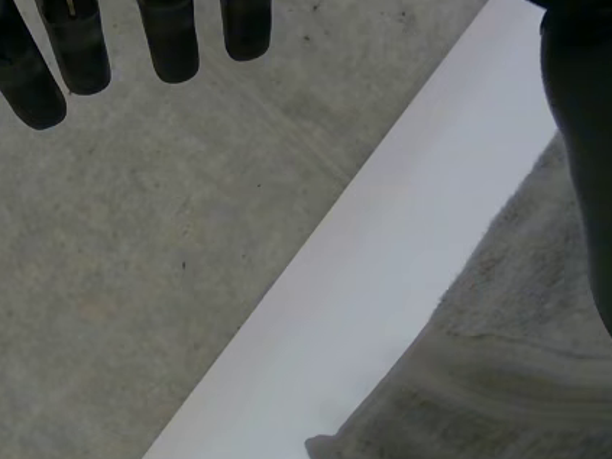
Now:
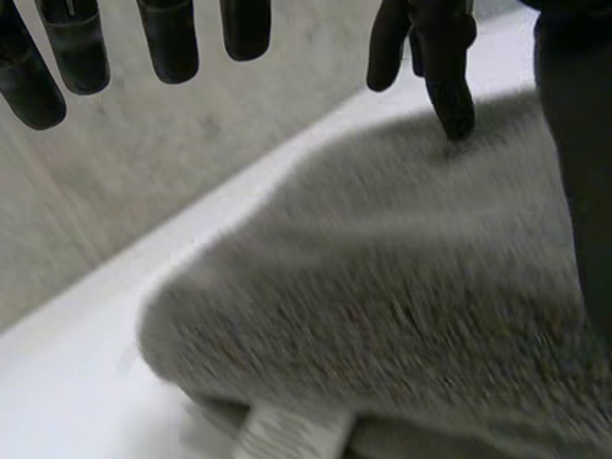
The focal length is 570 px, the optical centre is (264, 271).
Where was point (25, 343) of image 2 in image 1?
[325, 255]
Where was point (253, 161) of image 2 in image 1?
[457, 37]
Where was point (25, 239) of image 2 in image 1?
[281, 176]
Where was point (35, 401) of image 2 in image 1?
[388, 273]
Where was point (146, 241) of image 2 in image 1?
[385, 144]
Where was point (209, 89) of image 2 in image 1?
out of view
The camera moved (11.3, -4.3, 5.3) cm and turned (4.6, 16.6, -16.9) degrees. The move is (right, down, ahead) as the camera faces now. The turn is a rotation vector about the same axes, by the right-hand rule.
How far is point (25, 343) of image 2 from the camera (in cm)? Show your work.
In image 1: (325, 255)
Lens distortion: small
With the camera's turn undone = (325, 255) rotated by (-4.6, -16.6, 16.9) degrees = (156, 295)
Parallax in x = 156 - 25 = 131 px
Pixels from centre = 156 - 264 = -108 px
Depth = (focal length * move right - pixels from centre * move ahead) / parallax = (570 * 11.3 - (-108) * 5.3) / 131 = (6441 - (-572.4)) / 131 = 7013.4 / 131 = 53.5 cm
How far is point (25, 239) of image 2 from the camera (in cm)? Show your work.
In image 1: (281, 176)
Lens distortion: small
With the camera's turn undone = (281, 176) rotated by (-4.6, -16.6, 16.9) degrees = (137, 205)
Parallax in x = 137 - 25 = 112 px
Pixels from centre = 137 - 264 = -127 px
Depth = (focal length * move right - pixels from centre * move ahead) / parallax = (570 * 11.3 - (-127) * 5.3) / 112 = (6441 - (-673.1)) / 112 = 7114.1 / 112 = 63.5 cm
